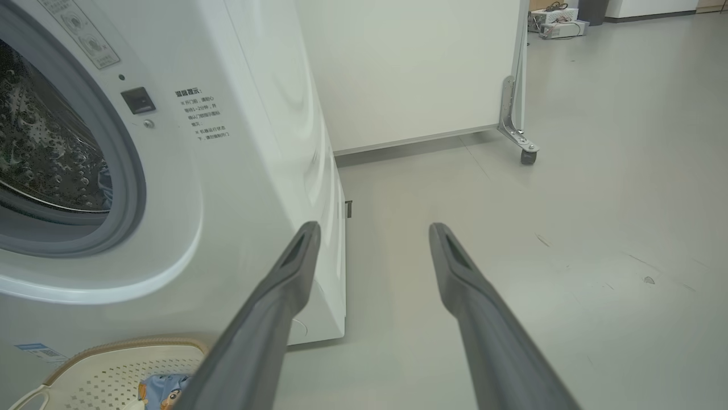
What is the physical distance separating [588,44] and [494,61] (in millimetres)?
1612

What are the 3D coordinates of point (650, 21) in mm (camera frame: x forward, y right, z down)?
(2072, 2281, -1432)

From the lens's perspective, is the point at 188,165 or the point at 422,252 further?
the point at 422,252

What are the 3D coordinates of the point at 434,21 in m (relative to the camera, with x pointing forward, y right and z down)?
(0.721, 0.188, -0.471)

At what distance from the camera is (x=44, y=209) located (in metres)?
0.361

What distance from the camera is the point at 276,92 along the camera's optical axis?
32.8 centimetres

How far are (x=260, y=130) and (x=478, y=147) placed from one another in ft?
2.820

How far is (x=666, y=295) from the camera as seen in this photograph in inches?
18.19

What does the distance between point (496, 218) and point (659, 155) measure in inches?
21.86

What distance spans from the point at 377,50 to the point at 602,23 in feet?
8.644

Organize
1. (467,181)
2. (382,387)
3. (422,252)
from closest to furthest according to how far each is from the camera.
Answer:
1. (382,387)
2. (422,252)
3. (467,181)

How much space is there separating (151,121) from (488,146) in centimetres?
94.4

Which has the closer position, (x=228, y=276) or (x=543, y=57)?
(x=228, y=276)

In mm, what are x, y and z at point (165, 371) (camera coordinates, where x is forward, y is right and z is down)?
(436, -313, 269)

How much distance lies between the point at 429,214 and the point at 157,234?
1.893 feet

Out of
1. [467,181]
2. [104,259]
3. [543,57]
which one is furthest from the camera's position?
[543,57]

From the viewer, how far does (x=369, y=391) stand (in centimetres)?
43.1

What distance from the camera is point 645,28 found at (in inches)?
75.45

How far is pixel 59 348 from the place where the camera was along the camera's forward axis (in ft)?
1.453

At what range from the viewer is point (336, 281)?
492mm

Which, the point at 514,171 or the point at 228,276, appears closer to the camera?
the point at 228,276

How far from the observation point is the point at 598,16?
2142mm

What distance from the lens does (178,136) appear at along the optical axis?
24.6 centimetres
